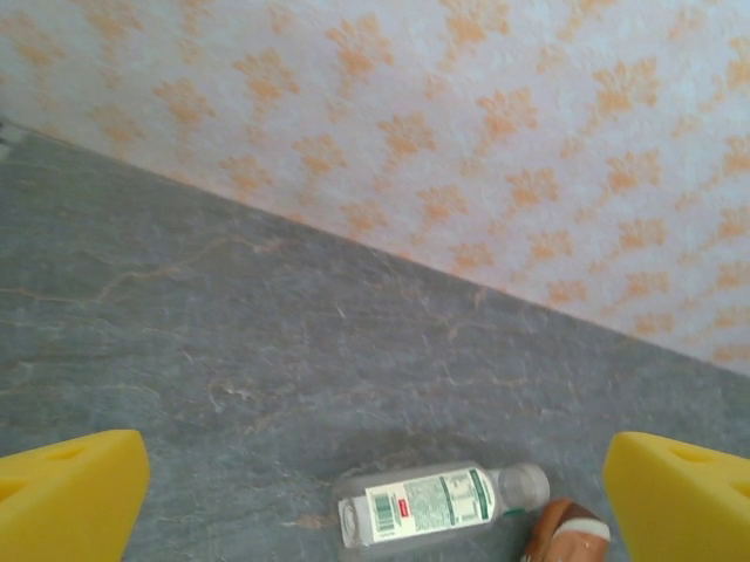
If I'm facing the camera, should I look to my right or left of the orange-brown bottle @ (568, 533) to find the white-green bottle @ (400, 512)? right
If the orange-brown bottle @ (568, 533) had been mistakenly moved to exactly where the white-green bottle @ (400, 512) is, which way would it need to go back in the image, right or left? right
